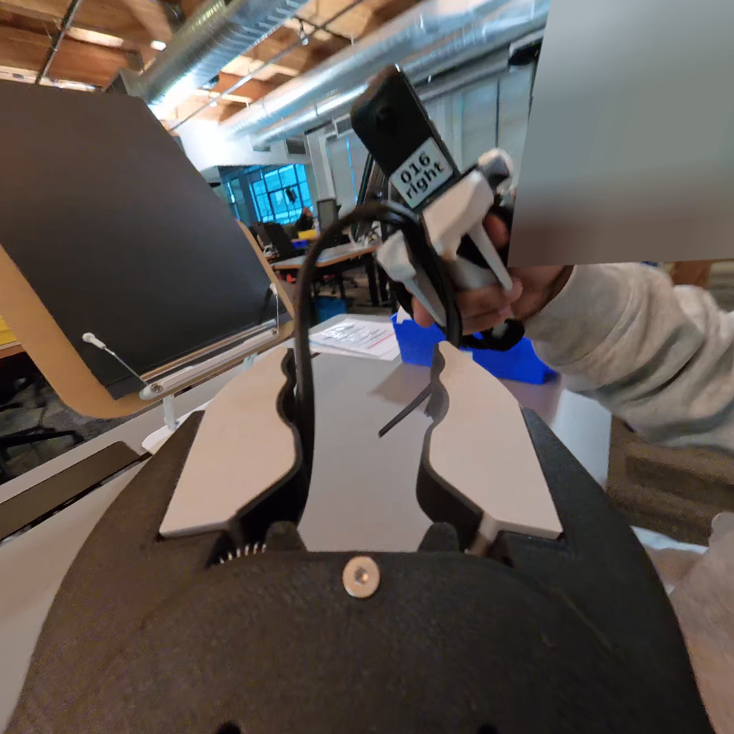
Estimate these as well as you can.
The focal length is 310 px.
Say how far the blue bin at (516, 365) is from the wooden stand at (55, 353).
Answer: 61.7 centimeters or so.
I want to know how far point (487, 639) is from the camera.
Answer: 4.3 centimeters, roughly.
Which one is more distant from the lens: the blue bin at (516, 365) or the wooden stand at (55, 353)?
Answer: It's the blue bin.
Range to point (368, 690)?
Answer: It's about 3.9 centimeters away.
